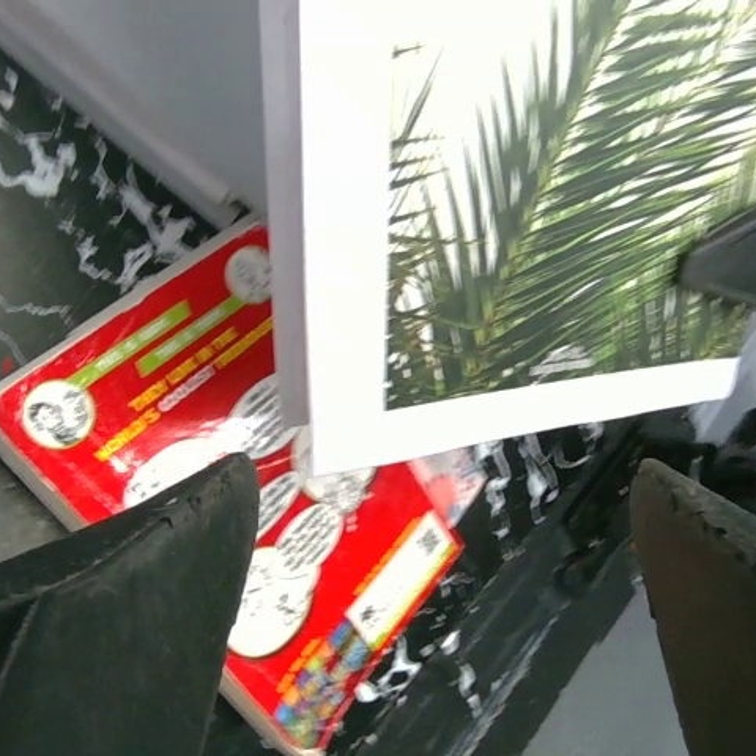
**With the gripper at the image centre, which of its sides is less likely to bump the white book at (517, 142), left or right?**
left

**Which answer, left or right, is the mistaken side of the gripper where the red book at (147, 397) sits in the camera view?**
right

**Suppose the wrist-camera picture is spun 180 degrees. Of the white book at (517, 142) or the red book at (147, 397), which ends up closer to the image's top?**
the red book

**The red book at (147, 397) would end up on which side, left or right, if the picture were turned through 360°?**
left

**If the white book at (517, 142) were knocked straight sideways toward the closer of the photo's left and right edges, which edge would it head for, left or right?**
right

